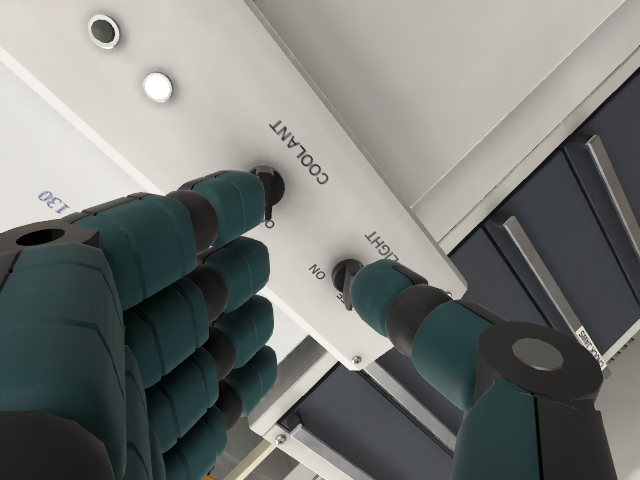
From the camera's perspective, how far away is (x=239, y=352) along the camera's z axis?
15.6 centimetres

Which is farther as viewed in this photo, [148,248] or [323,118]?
[323,118]

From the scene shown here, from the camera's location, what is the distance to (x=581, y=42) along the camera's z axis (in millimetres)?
398

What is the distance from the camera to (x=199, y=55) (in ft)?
0.70

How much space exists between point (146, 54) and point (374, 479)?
2.017 ft

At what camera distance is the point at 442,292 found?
0.14 m

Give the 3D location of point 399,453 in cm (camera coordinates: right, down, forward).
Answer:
(12.8, 34.4, 62.2)

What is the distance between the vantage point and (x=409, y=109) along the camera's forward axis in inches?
14.17

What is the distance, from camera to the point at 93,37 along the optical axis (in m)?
0.20

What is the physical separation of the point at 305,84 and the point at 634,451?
3.142 feet

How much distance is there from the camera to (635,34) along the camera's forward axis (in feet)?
1.49

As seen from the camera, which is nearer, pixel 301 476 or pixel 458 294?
pixel 458 294

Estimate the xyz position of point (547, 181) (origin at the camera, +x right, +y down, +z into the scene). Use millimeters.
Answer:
(329, -85, 559)

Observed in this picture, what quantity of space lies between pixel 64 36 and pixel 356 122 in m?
0.22

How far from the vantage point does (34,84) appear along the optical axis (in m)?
0.21

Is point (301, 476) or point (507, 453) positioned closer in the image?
point (507, 453)

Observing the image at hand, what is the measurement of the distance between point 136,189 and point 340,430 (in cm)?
44.1

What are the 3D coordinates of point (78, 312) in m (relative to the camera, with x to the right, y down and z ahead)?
(-0.040, 0.012, 0.064)

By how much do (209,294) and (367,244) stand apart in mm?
160

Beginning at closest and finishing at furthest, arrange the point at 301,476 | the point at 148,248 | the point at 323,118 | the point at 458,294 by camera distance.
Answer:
the point at 148,248, the point at 323,118, the point at 458,294, the point at 301,476

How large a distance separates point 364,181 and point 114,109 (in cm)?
15.4

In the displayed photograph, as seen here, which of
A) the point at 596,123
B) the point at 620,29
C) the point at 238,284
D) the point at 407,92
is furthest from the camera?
the point at 596,123

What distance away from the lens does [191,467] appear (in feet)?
0.46
